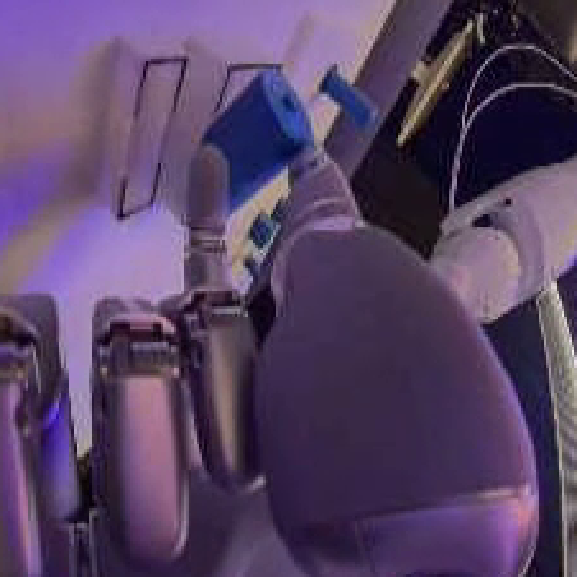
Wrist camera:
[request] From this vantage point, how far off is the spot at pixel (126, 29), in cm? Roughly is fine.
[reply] I'd estimate 9cm.
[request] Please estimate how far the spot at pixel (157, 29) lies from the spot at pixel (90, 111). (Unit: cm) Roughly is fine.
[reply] approx 3cm
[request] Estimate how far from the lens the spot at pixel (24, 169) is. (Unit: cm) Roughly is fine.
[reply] Depth: 8cm.
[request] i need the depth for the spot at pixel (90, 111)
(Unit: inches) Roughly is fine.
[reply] 4in.
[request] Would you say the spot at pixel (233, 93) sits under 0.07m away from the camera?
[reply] no
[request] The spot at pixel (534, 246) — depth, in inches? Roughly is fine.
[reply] Estimated at 12in.
